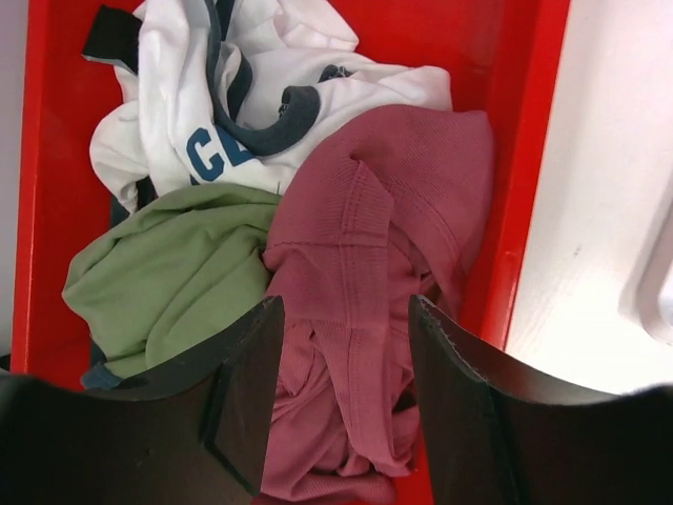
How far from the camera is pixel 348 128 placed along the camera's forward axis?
0.199 m

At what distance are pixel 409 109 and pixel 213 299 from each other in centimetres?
14.1

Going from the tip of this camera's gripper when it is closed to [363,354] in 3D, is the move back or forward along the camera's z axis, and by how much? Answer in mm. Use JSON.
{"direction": "forward", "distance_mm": 73}

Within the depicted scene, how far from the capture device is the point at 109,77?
0.279m

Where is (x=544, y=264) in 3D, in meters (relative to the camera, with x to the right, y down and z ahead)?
(0.131, 0.007, 0.265)

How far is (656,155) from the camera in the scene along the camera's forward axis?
0.806ft

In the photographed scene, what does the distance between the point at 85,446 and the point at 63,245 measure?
27.4cm

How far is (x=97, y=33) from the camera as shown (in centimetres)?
26.1

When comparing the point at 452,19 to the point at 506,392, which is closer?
the point at 506,392

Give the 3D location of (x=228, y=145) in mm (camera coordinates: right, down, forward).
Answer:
(-58, -55, 210)

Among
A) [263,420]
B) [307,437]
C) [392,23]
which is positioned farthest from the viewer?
[392,23]

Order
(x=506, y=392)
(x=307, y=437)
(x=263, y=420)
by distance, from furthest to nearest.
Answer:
1. (x=307, y=437)
2. (x=263, y=420)
3. (x=506, y=392)

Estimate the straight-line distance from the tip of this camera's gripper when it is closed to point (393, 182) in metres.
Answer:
0.081

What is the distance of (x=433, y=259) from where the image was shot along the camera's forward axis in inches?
8.72

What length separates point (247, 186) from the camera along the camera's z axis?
216 mm

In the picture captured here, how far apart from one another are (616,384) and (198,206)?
0.919 ft

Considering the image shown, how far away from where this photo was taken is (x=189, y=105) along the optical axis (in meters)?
0.219

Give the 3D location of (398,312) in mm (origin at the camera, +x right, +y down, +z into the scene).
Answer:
(31, 33, 228)

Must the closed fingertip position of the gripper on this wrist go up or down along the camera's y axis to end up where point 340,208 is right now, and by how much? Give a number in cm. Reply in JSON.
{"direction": "up", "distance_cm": 3.9}

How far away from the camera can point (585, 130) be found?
253 mm

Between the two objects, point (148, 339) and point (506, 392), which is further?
point (148, 339)

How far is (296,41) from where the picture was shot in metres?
0.256

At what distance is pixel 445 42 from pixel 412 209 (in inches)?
4.95

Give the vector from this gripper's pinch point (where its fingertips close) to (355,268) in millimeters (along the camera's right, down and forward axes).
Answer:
(6, -12, 46)

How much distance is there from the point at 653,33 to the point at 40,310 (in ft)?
1.357

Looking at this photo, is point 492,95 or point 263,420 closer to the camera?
point 263,420

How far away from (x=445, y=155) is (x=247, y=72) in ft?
0.432
